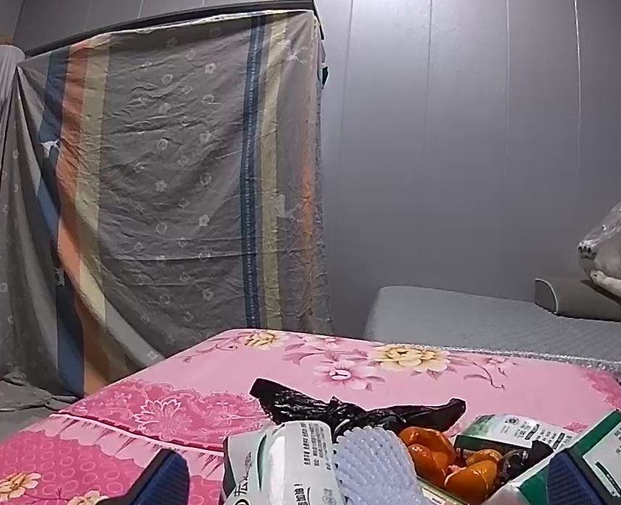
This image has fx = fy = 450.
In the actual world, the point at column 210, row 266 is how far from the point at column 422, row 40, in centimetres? Around 149.1cm, point to point.
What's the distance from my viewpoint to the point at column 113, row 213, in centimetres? Its depth is about 170.9cm.
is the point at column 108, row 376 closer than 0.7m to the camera Nope
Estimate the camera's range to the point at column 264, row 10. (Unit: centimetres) Approximately 158.8cm.
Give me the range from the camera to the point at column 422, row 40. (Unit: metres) Somewhere near 2.019m.
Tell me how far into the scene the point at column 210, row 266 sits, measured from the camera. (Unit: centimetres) It's 166.5cm away.
